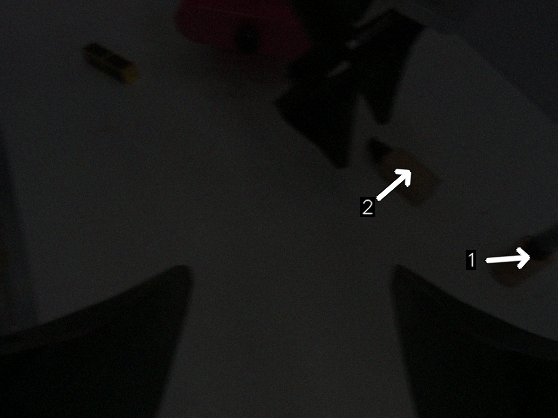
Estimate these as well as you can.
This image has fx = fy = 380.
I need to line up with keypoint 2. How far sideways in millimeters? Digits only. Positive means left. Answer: -123
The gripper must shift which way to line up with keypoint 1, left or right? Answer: right
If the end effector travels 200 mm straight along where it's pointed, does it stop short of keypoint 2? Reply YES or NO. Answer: YES
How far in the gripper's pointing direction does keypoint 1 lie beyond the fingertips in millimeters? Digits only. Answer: 134
